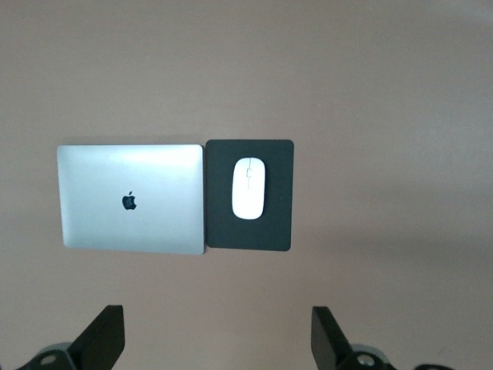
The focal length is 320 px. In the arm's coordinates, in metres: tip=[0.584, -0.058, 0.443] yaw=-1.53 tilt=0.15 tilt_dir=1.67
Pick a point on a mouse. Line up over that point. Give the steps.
Mouse: pixel (248, 188)
Spot straight below the gripper: (267, 211)
Gap right in the picture ~ -0.034 m
Gap up in the picture ~ 0.043 m
Picture right, in the arm's axes = (cos(yaw), sin(yaw)) = (cos(-1.53), sin(-1.53)) = (0.041, -0.999)
Picture up, in the arm's axes = (-sin(yaw), cos(yaw)) = (0.999, 0.041)
Move = gap right * picture right + gap up * picture up = -0.034 * (0.041, -0.999) + 0.043 * (0.999, 0.041) = (0.042, 0.036) m
Goal = tip + move = (0.584, -0.058) + (0.042, 0.036) = (0.626, -0.022) m
Length of the move = sqrt(0.042**2 + 0.036**2) = 0.055 m
Lined up to begin with (within 0.02 m)? 0.055 >= 0.02, so no
